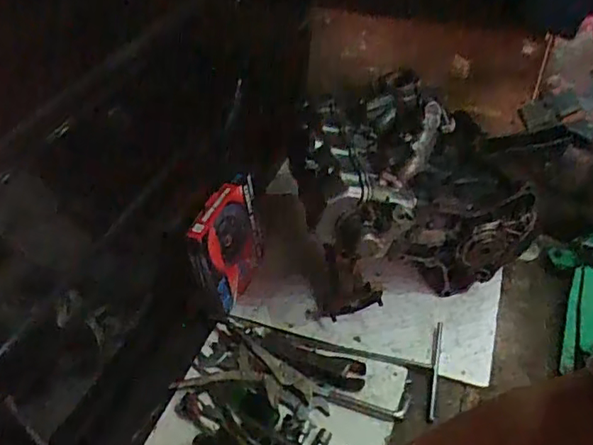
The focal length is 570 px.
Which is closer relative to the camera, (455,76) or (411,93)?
(411,93)

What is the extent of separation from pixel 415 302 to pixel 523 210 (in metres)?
0.26

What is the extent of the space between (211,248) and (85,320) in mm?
240

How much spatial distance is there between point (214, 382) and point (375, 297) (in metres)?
0.33

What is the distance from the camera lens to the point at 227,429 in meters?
0.88

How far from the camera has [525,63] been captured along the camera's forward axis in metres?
1.20

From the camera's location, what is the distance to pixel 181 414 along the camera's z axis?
90.3 cm

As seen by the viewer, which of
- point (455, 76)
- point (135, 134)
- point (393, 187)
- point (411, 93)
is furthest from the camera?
point (455, 76)

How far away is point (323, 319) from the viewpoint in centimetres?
104.3

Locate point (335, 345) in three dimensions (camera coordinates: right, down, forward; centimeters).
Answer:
(7.0, 22.1, 101.9)

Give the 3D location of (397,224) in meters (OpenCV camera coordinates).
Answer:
(0.156, 0.004, 0.874)

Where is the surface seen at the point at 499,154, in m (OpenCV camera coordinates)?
(0.363, -0.121, 1.015)

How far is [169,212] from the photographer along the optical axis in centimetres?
103.8

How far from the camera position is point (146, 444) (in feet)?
2.82

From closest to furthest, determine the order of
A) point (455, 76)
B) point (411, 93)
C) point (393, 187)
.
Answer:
point (393, 187)
point (411, 93)
point (455, 76)

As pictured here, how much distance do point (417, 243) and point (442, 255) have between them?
0.07 meters

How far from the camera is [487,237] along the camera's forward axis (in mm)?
992

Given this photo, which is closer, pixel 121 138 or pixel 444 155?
pixel 121 138

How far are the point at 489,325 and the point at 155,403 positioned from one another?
60.1 centimetres

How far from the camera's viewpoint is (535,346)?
1.77m

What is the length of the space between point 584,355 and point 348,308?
1.00 metres

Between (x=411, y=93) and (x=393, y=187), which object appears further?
(x=411, y=93)

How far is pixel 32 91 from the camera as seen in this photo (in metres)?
0.72
